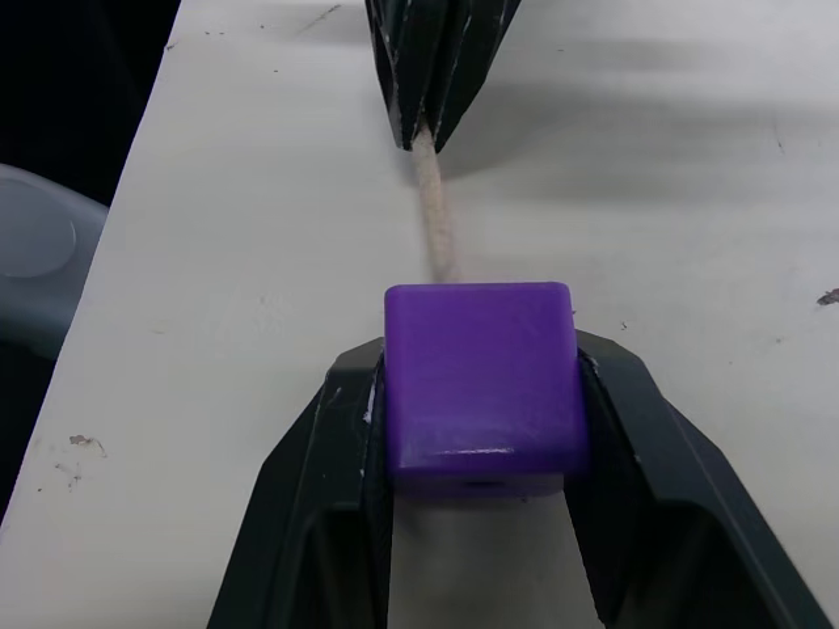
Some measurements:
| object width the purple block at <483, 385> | 2.8 cm |
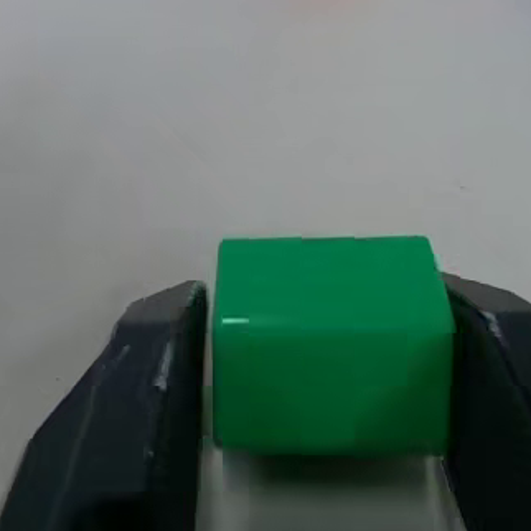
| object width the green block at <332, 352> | 2.9 cm |
